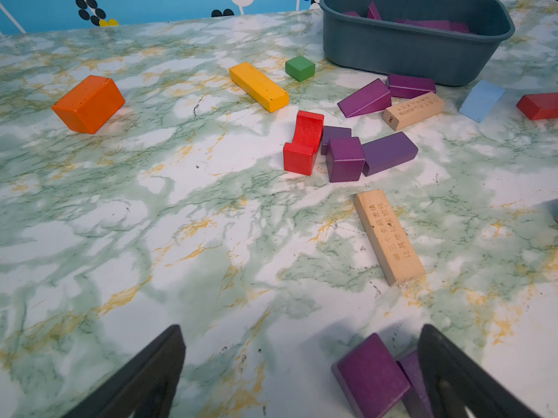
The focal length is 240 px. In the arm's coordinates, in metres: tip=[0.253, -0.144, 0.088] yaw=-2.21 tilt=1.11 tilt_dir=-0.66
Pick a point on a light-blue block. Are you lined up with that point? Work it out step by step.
Light-blue block: at (480, 100)
Going straight down, the gripper lands at: (291, 359)
Gap right in the image ≈ 0.220 m
Gap up in the image ≈ 0.241 m
Image right, in the arm's axes = (cos(yaw), sin(yaw)) = (cos(-2.21), sin(-2.21)) = (-0.597, -0.803)
Image up, in the arm's axes = (-sin(yaw), cos(yaw)) = (0.803, -0.597)
Move = gap right × image right + gap up × image up = 0.220 × (-0.597, -0.803) + 0.241 × (0.803, -0.597) = (0.062, -0.321) m
Target = tip + move = (0.253, -0.144) + (0.062, -0.321) = (0.315, -0.465) m
Length of the move = √(0.062² + (-0.321)²) = 0.327 m
Lined up (within 0.02 m)? 0.327 ≥ 0.02, so no
